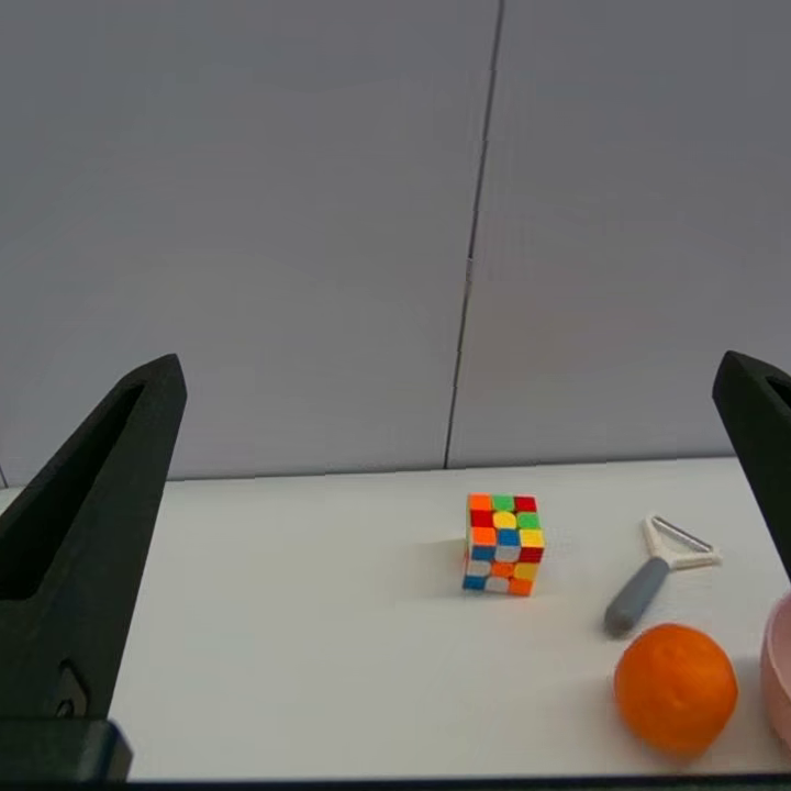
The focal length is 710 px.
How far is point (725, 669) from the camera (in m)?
0.45
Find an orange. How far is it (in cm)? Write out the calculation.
Pixel: (676, 682)
Opposite edges: (639, 735), (711, 640)
Span in the image = sqrt((711 - 639)**2 + (735 - 640)**2) = 119 px
Real span ~ 7.7 cm
Distance from the camera = focal length * real span / span in the image = 710 * 7.7 / 119 = 45.9 cm
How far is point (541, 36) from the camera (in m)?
0.45
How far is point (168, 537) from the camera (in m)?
0.60
